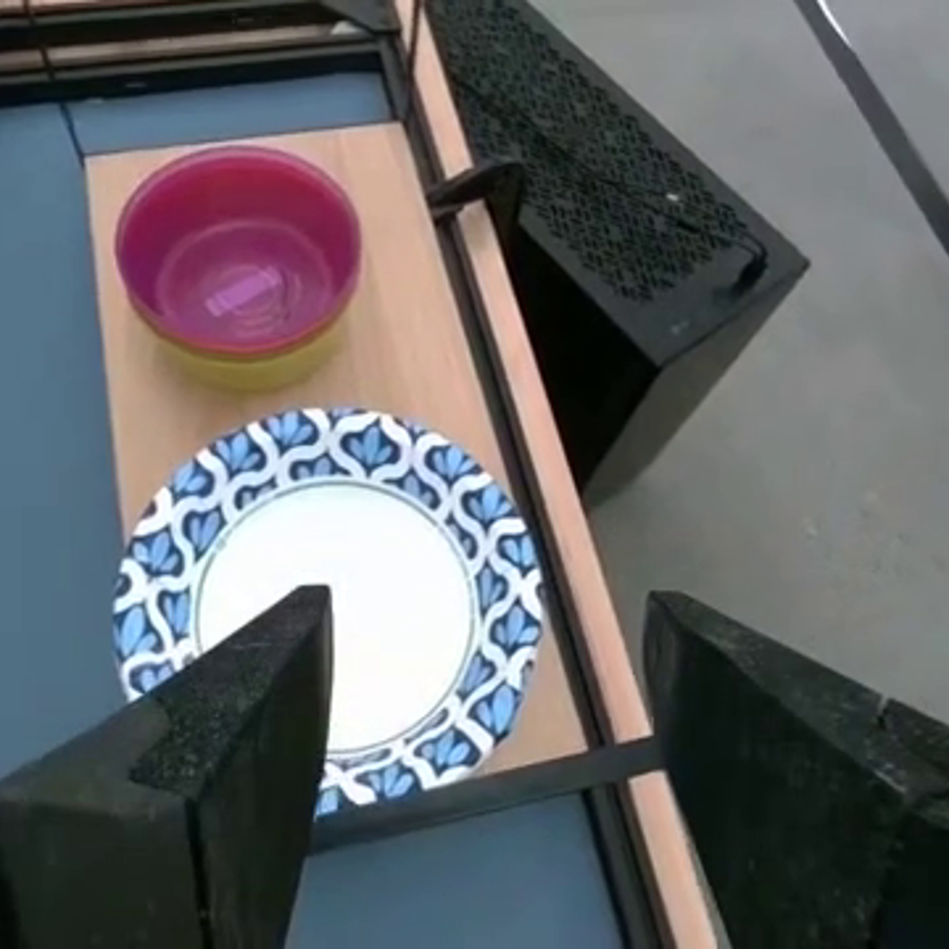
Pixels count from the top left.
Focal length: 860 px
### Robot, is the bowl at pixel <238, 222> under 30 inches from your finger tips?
yes

